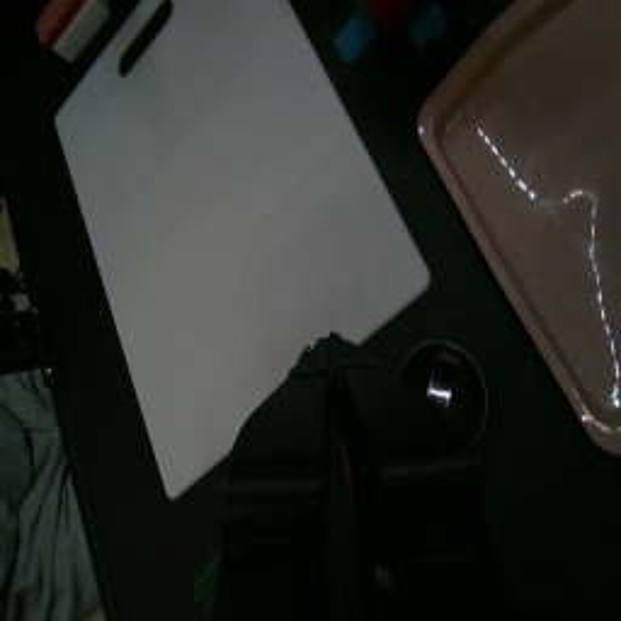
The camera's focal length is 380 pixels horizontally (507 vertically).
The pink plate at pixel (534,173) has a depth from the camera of 0.27 m.
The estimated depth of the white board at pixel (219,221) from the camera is 0.37 m.
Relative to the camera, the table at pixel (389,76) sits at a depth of 0.31 m.
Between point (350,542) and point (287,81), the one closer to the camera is point (350,542).
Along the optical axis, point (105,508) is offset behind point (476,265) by 0.12 m.
